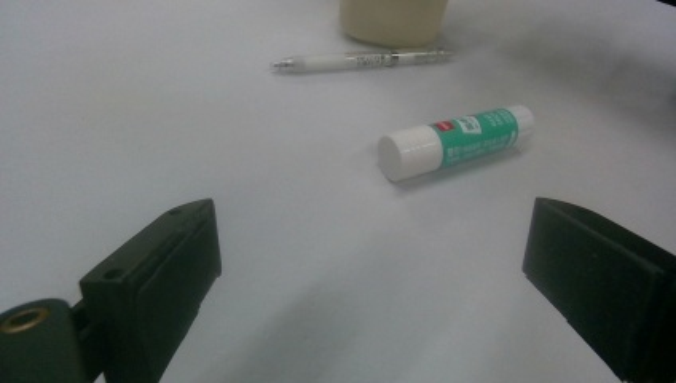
Loading items starting from the right side of the image, is the white pen at pixel 322,63 loaded after or before the glue stick at pixel 426,147?
1: after
2: before

1: after

With pixel x growing to the right, is the x of the glue stick at pixel 426,147 minus the x of the white pen at pixel 322,63 negative or positive?
1: negative
2: positive

2: positive

